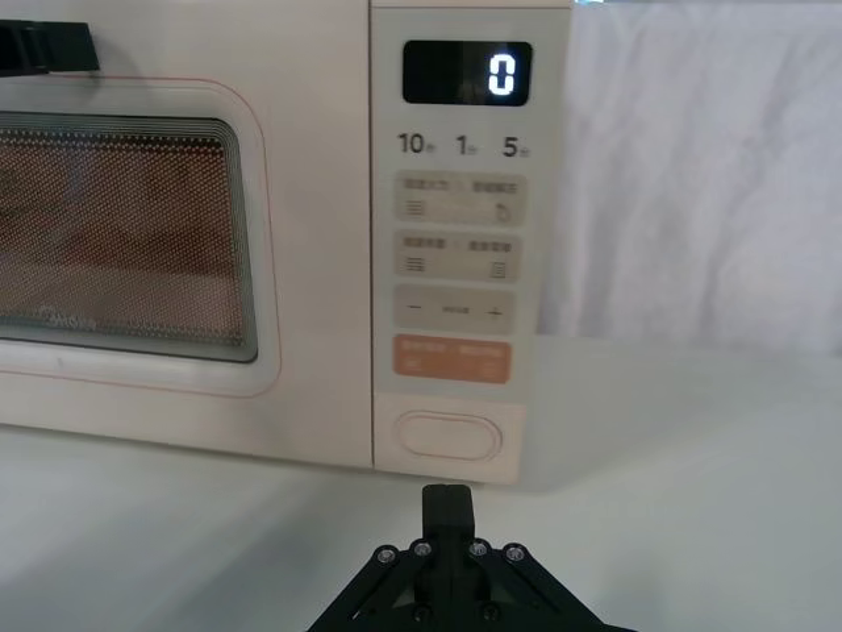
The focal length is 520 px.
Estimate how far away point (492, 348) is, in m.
0.254
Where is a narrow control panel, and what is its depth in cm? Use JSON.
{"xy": [467, 242], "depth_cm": 23.6}
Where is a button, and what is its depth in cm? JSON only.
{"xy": [447, 436], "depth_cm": 27.8}
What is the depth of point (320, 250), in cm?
24.9
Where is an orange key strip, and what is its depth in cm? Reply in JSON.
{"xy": [450, 360], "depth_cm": 26.0}
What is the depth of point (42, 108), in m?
0.243
